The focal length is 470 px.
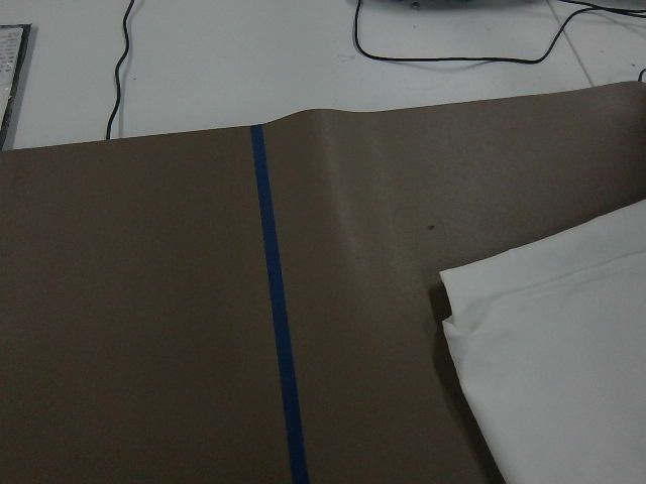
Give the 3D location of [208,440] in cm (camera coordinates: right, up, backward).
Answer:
(-7.1, -12.2, -29.2)

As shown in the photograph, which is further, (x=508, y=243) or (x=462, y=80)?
(x=462, y=80)

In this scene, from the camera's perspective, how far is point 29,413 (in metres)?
0.295

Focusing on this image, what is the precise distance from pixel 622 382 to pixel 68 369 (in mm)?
368

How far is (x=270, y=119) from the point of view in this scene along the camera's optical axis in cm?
53.0

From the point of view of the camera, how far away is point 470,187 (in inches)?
14.82

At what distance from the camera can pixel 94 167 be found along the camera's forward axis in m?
0.374

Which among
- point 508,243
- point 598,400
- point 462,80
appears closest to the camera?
point 598,400

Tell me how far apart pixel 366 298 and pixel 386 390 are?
6.4 centimetres

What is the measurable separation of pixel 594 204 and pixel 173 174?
336 millimetres

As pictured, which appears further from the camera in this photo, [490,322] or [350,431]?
[490,322]

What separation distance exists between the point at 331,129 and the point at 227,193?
0.103 m

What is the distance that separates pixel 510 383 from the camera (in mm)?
311

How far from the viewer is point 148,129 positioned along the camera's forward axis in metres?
0.514

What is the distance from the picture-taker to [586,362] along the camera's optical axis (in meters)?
0.318

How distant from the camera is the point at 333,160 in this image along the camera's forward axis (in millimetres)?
383

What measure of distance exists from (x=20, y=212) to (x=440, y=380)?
1.087 feet

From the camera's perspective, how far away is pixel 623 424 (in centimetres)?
30.2

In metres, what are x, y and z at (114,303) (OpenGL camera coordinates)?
(-0.146, -0.041, -0.327)

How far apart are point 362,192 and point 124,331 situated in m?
0.201

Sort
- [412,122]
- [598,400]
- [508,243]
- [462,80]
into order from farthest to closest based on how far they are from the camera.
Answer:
[462,80], [412,122], [508,243], [598,400]

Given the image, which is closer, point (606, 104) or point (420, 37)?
point (606, 104)

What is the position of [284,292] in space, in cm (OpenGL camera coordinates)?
(-2.8, -3.4, -33.4)
